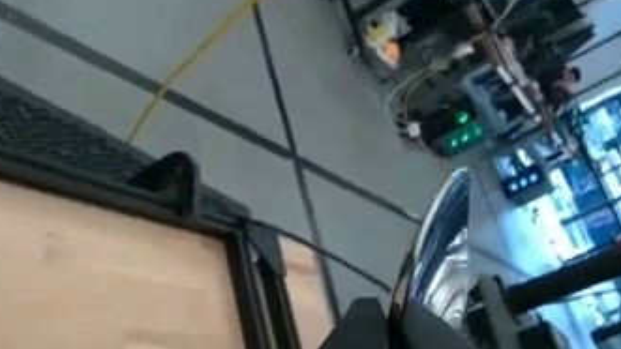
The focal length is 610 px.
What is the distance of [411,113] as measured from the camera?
476.5cm

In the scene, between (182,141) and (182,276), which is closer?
(182,276)

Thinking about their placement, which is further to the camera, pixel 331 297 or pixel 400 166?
pixel 400 166

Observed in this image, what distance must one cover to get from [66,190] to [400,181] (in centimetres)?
366.5

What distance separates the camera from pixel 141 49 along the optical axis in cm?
230.4

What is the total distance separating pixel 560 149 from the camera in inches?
187.39

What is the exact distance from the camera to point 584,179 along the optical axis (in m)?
4.684

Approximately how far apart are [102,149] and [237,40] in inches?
83.85

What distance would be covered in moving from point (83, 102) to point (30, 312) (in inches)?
61.95

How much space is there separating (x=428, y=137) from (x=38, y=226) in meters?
4.504

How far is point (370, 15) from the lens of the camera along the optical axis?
14.986 ft

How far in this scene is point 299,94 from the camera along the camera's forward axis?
130.95 inches

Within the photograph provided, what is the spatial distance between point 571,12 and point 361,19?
151.9 centimetres

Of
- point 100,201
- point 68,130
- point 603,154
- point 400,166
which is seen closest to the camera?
point 100,201

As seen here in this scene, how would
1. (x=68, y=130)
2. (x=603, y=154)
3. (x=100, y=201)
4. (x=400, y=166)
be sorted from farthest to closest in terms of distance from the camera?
(x=603, y=154)
(x=400, y=166)
(x=68, y=130)
(x=100, y=201)

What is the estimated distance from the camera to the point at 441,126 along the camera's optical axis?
4.779 meters

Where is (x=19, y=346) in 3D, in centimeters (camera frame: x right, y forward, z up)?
(-20.3, 41.8, -12.0)

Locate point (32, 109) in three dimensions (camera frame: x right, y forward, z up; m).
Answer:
(-0.411, 0.913, 0.095)

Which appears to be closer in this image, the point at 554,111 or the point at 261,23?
the point at 261,23

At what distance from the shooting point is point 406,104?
4751 millimetres

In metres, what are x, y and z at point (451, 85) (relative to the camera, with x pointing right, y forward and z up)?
(1.084, 4.714, 0.681)

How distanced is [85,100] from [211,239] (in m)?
1.419

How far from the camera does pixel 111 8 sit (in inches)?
89.33
